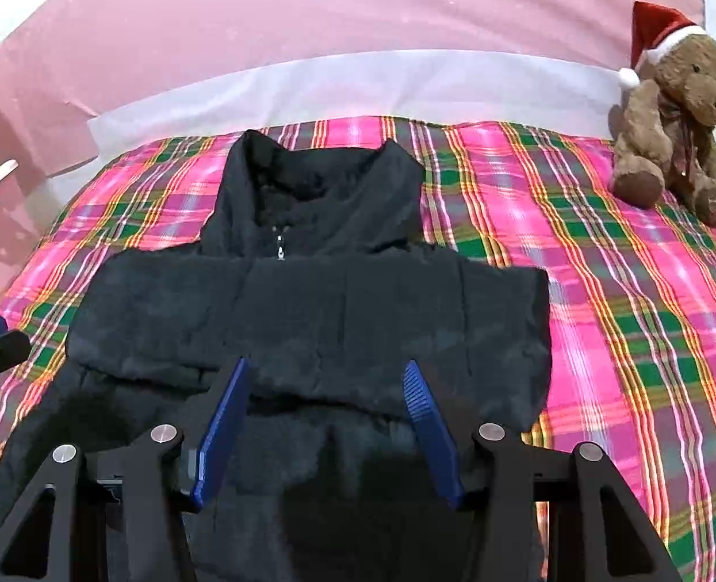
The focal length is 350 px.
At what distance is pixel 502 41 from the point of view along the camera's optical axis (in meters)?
0.530

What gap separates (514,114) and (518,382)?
63.0 cm

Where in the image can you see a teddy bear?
[673,118]

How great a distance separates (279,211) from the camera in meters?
0.433

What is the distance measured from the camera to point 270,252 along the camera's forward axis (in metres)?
0.379

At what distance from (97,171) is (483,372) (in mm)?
1134

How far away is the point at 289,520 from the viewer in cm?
19.4

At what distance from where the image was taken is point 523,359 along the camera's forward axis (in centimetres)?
25.4

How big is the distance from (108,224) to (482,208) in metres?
0.631

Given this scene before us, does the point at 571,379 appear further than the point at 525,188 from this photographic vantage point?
No

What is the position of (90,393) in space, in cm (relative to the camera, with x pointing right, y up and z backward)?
(-25.1, -10.2, -25.6)

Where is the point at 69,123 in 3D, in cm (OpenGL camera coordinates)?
(-84.4, 49.5, -69.8)

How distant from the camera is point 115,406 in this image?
25.1 centimetres

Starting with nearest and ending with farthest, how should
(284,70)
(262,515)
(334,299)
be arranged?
1. (262,515)
2. (334,299)
3. (284,70)

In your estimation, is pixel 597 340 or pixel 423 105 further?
pixel 423 105

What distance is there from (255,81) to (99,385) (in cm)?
66.9

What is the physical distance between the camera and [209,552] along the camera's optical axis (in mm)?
172

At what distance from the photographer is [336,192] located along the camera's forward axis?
0.472m
